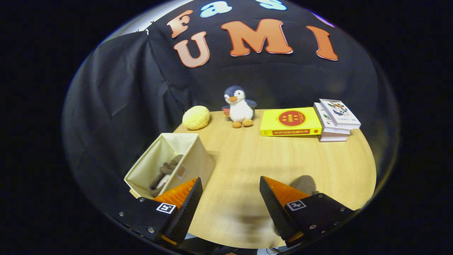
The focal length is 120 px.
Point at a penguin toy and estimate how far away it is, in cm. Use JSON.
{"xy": [239, 106], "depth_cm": 54.5}
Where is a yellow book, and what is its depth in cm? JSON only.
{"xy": [290, 122], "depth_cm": 44.8}
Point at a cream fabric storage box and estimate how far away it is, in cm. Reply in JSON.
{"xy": [198, 159], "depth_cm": 32.6}
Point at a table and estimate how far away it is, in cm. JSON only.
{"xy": [248, 159], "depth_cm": 42.0}
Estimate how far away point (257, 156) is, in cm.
42.0
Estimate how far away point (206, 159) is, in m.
0.364
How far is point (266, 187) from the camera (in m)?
0.115
